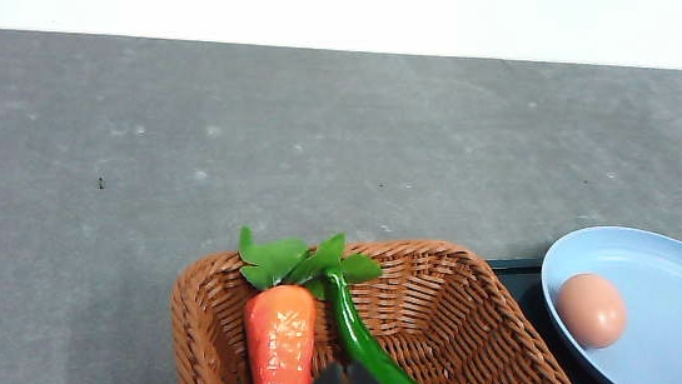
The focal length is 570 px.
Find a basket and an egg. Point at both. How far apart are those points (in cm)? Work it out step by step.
Basket: pixel (438, 309), depth ≈ 37.8 cm
Egg: pixel (591, 305), depth ≈ 40.6 cm
Gap across the image ≈ 11.2 cm
Depth gap = 40.6 - 37.8 = 2.8 cm
Distance = √(gap across the image² + depth gap²) = √(11.2² + 2.8²) = 11.5 cm
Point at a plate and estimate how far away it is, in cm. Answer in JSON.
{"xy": [671, 364], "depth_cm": 41.8}
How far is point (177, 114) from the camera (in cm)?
56.2
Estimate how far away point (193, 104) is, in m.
0.583
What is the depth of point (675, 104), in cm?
82.2
